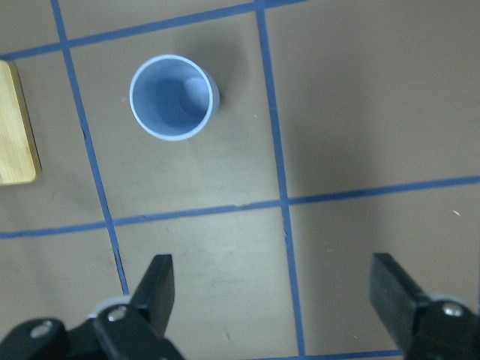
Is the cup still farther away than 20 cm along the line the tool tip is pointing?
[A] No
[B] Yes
B
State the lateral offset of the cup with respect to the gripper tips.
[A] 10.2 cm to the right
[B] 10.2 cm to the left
B
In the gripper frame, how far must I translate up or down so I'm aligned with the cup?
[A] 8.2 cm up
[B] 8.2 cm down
A
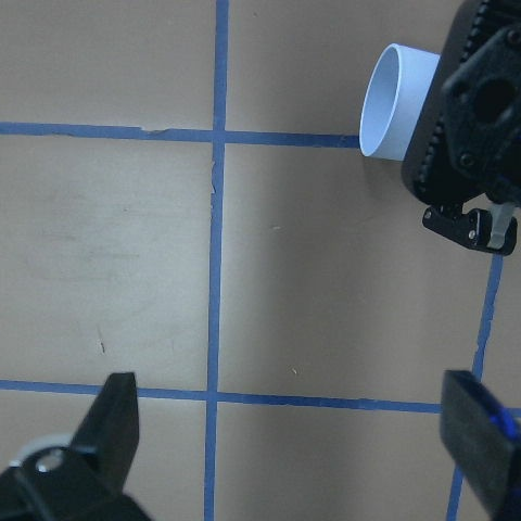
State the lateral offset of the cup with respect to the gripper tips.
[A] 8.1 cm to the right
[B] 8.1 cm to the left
A
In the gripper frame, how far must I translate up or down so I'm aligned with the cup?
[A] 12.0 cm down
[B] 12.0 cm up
B
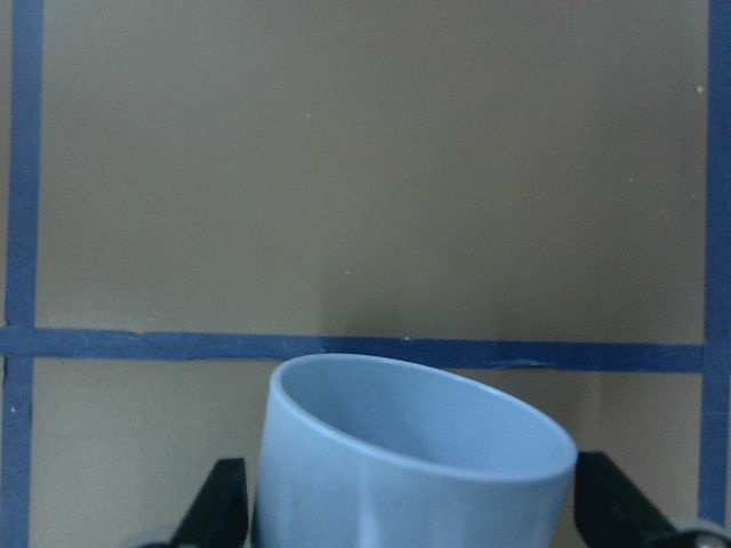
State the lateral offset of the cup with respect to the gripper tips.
0.7 cm to the left
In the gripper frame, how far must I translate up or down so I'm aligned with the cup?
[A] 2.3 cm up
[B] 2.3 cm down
A
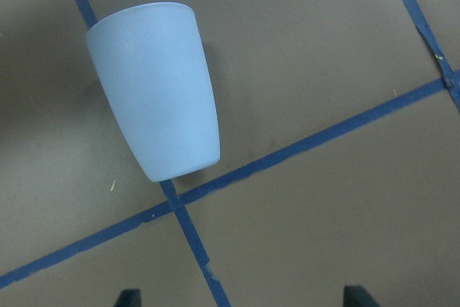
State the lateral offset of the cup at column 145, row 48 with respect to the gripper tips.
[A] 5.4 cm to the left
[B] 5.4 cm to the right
A
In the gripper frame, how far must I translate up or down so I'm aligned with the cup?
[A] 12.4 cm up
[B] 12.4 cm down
A
